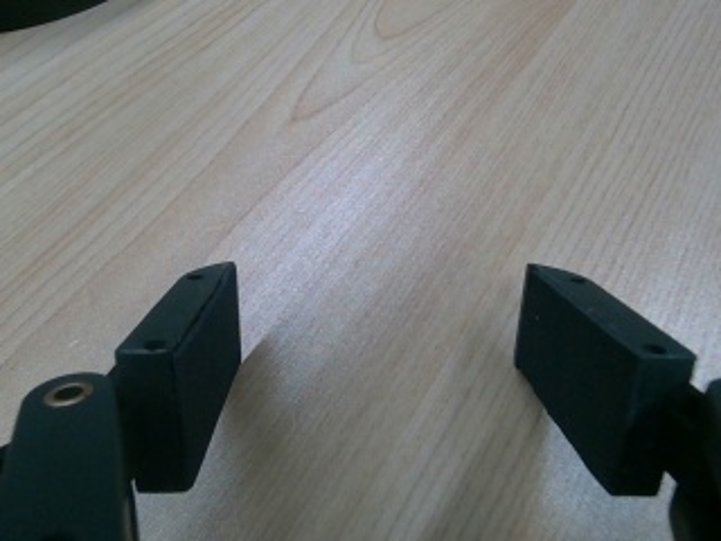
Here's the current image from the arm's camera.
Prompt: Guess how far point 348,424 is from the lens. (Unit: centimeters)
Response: 10.3 cm.

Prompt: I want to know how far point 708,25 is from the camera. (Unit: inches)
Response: 6.6 in.

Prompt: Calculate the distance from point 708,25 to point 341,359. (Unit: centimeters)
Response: 16.7 cm.

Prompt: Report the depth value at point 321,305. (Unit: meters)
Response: 0.116 m.

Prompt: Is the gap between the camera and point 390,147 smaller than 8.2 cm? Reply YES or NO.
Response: NO.

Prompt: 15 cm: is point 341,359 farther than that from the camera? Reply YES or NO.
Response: NO.

